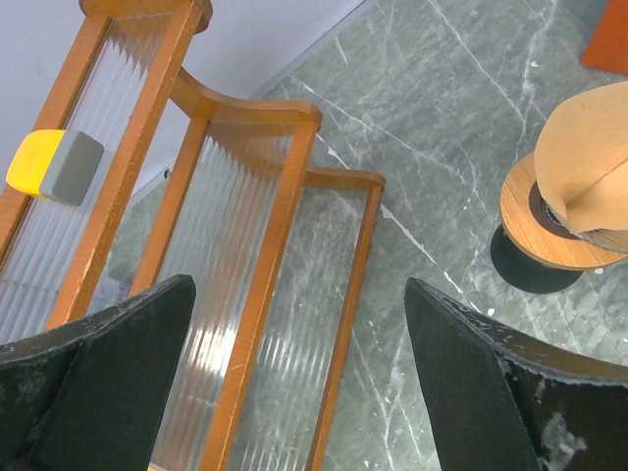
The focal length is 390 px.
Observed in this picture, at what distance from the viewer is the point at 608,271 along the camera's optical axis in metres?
0.382

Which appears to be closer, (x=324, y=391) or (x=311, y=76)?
(x=324, y=391)

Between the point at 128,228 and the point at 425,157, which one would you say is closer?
the point at 425,157

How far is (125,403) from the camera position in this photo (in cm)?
9.6

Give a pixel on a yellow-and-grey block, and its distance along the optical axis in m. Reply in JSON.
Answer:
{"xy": [54, 167], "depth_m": 0.221}

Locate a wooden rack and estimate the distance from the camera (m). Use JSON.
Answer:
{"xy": [266, 226], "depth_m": 0.347}

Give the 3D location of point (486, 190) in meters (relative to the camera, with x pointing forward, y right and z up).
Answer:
(0.446, 0.202, 0.055)

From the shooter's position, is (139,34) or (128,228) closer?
(139,34)

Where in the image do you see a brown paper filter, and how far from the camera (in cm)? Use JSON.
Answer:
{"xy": [589, 158], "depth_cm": 24.3}

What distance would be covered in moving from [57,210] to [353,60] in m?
0.467

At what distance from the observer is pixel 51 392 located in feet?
0.226

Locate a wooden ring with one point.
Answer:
(549, 231)

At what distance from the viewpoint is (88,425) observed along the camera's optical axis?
0.081 metres

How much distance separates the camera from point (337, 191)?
508mm

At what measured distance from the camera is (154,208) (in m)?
0.606

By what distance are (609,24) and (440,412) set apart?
479mm

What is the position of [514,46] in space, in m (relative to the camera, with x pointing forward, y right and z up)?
(0.492, 0.261, 0.248)

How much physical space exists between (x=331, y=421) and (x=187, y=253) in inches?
9.45

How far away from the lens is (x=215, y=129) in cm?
40.7

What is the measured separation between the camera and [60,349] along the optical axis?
7.2 centimetres

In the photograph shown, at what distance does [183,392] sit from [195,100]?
272 millimetres
